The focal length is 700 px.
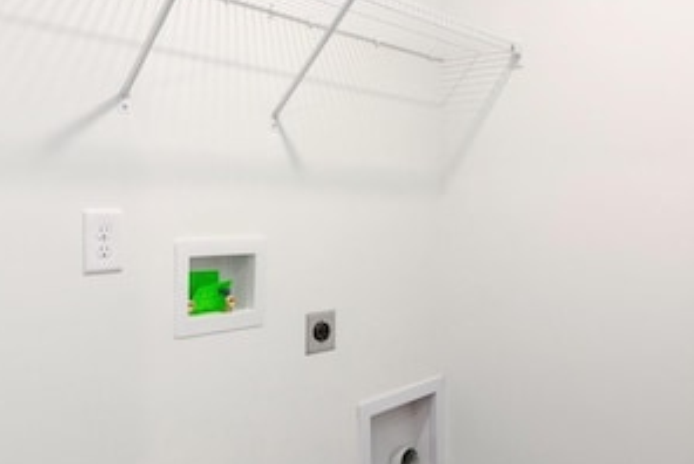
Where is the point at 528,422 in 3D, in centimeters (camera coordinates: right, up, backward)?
(55, -57, -207)

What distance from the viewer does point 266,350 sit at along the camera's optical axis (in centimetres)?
174

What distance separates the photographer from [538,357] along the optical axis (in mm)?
2035

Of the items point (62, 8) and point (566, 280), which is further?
point (566, 280)

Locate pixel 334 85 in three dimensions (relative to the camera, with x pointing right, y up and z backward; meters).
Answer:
(-0.03, 0.40, -1.88)

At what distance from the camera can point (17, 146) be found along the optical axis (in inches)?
51.4

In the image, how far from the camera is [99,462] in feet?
4.73

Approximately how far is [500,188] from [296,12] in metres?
0.80

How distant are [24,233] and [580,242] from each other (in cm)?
138

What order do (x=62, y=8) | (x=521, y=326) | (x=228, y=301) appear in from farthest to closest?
(x=521, y=326) → (x=228, y=301) → (x=62, y=8)

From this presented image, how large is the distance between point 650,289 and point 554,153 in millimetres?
463

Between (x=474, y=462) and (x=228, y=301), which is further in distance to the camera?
(x=474, y=462)

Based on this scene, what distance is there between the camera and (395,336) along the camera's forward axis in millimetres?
2101

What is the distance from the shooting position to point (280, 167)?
5.77 feet

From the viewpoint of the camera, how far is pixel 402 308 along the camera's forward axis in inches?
83.8

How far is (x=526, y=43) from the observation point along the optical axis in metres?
2.02

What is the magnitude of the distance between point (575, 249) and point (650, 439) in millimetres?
539

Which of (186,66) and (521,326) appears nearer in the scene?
(186,66)

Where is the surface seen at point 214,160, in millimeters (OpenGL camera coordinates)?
(-296, 166, -1614)

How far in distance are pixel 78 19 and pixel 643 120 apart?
1.37 m

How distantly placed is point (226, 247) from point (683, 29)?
127 centimetres

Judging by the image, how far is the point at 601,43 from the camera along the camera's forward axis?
6.09 ft

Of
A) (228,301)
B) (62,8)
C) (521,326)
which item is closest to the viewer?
(62,8)
